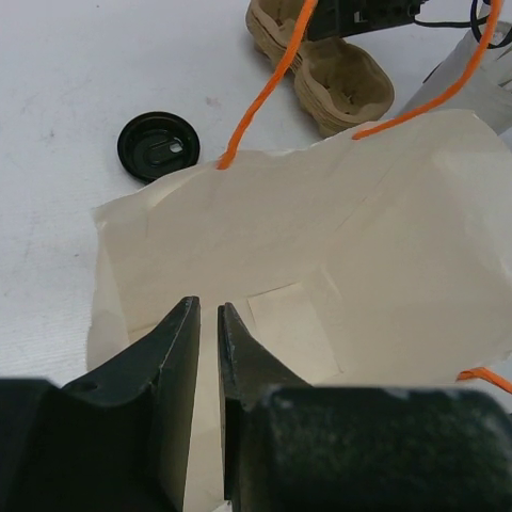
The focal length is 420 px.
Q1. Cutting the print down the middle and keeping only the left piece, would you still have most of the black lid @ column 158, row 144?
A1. yes

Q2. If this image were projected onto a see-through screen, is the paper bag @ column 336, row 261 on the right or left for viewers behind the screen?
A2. left

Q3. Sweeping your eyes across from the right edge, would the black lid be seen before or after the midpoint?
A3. after

